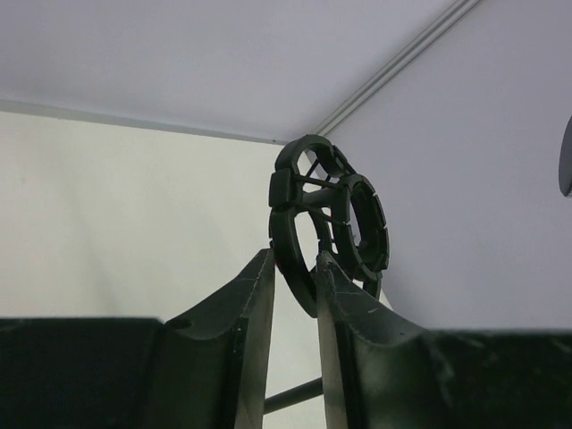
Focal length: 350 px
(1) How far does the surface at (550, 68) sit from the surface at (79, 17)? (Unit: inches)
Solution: I get 32.0 inches.
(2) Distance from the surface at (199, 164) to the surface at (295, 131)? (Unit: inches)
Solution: About 14.7 inches, straight-line.
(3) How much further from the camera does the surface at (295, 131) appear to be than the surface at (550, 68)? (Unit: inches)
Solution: Approximately 10.4 inches.
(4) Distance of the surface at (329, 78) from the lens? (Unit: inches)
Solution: Approximately 31.3 inches.
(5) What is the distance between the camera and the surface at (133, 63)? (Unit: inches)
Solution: About 20.2 inches from the camera.
